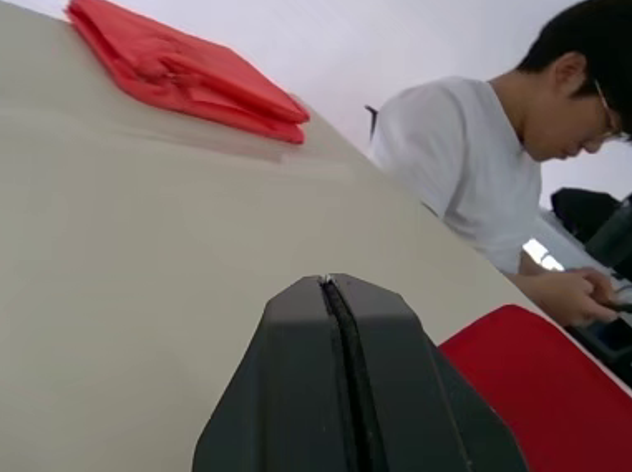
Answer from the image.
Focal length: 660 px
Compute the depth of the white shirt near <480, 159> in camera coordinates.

Roughly 99.3 cm from the viewpoint.

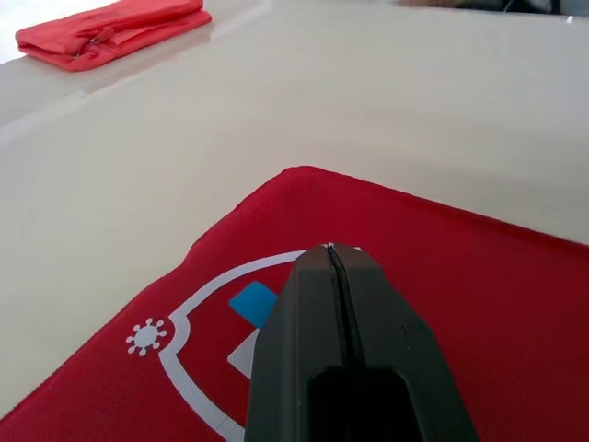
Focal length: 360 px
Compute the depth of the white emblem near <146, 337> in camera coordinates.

Roughly 11.4 cm from the viewpoint.

